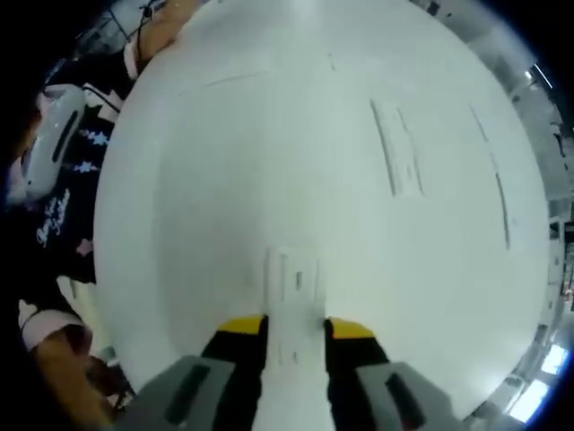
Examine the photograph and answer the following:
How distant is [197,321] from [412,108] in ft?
0.995

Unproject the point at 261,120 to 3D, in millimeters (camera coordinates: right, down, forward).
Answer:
(-28, -94, 142)

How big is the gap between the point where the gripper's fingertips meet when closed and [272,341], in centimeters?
3.7

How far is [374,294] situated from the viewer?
13.4cm

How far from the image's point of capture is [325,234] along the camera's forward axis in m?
0.136

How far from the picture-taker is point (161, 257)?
13.1 cm

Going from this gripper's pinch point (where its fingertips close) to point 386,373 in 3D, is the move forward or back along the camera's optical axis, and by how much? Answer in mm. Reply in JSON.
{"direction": "back", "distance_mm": 78}

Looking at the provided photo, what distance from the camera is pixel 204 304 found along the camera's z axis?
129 mm

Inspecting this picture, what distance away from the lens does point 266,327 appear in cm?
10.2

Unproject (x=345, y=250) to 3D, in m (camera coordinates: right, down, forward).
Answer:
(0.039, 0.015, 0.136)

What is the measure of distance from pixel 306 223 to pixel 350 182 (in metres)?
0.048

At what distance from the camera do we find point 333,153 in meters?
0.141

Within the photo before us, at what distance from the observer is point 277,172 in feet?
0.456

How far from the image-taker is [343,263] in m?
0.135

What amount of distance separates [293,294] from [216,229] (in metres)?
0.074

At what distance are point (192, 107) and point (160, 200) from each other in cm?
10.1

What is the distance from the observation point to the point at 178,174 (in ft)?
0.449

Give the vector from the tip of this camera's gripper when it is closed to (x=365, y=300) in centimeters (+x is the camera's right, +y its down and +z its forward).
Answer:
(4.5, 0.0, 0.6)

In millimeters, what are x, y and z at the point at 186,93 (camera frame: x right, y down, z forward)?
(-120, -152, 144)

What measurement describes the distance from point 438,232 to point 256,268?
0.164 meters

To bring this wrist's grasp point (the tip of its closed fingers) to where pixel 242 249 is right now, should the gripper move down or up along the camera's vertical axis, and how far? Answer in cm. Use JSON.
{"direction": "up", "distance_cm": 4.1}

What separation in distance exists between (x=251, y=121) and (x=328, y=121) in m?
0.067
